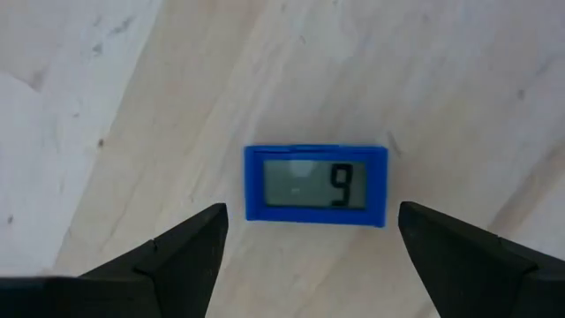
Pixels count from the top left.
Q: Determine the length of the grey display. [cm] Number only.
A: 6.8
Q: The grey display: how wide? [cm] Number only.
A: 3.8
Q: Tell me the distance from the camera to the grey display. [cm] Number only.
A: 14.0
